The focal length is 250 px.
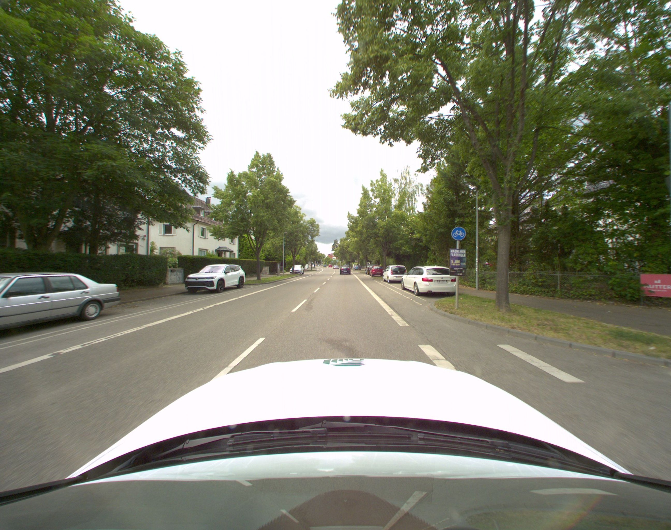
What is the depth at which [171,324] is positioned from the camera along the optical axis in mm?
6730

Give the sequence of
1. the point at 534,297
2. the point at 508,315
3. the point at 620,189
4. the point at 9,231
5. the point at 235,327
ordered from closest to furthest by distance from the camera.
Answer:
1. the point at 235,327
2. the point at 508,315
3. the point at 620,189
4. the point at 534,297
5. the point at 9,231

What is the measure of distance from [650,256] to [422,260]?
16.7 metres

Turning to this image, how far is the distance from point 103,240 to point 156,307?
9685 mm

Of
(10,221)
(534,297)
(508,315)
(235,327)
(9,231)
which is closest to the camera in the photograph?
(235,327)

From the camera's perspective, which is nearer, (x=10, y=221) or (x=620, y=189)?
(x=620, y=189)

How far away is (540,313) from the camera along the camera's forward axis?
7024 mm

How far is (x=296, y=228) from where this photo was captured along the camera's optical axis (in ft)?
120

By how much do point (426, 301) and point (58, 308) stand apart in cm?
1141

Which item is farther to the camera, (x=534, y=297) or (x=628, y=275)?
(x=534, y=297)

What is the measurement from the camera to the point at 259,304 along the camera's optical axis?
10.0m

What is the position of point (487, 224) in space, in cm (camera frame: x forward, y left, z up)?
(2185, -1278, 333)

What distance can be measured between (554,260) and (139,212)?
2176 cm

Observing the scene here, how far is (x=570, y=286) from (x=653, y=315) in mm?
3066

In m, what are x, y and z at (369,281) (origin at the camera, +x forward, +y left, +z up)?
(22.39, -2.56, -1.62)

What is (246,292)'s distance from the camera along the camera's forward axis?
14.8 m

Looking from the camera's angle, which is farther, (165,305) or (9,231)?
(9,231)

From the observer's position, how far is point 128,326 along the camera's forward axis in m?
6.54

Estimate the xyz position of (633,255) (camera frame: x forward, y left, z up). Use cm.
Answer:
(859, -1004, 27)

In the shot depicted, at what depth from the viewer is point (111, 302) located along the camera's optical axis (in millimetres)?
7980

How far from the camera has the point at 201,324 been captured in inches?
262

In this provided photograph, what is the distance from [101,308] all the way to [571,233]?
55.0 ft

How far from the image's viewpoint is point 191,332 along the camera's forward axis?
19.2 ft
